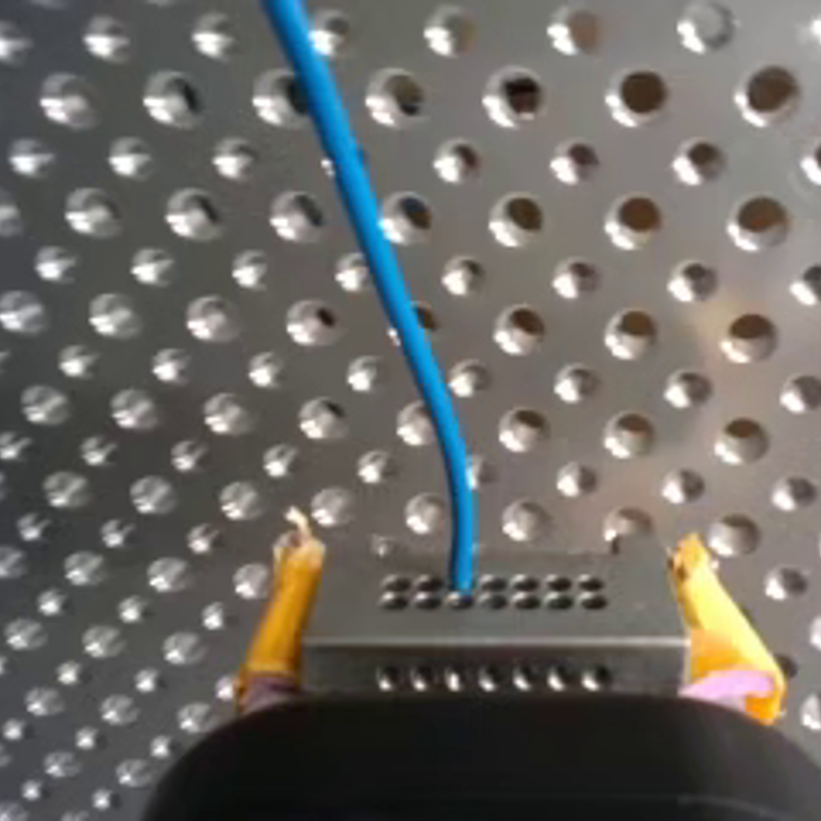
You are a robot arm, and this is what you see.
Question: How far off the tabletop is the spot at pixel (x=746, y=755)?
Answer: 11.3 cm

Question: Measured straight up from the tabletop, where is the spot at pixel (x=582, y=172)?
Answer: 0.0 cm

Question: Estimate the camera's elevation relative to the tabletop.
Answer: 17.5 cm

